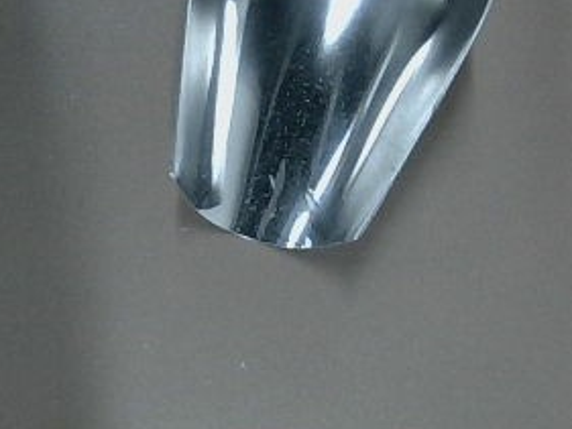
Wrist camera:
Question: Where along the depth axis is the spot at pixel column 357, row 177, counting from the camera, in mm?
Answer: 328 mm.

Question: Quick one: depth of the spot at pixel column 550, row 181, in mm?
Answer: 349 mm.

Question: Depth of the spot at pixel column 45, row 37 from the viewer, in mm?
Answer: 333 mm.

